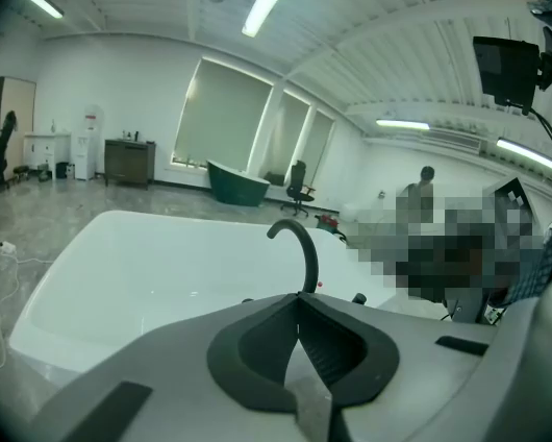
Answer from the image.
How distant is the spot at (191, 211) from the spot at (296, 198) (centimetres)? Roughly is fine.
Somewhere around 228 centimetres.
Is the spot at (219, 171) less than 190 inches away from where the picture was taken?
Yes
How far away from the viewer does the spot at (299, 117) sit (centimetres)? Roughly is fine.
It's roughly 342 centimetres from the lens.
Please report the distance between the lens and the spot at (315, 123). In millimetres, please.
Close to 3568 millimetres.
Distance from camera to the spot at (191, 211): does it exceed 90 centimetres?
Yes
